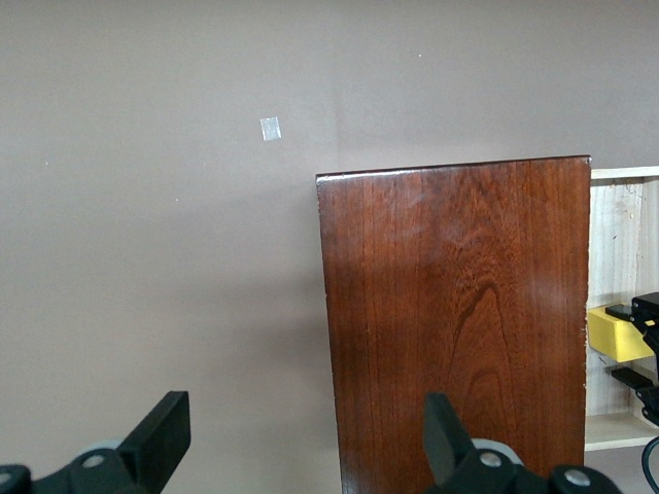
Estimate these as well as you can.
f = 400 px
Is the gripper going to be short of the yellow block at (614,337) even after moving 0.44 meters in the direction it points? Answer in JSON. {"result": false}
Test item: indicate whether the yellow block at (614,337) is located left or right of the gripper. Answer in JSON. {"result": "right"}
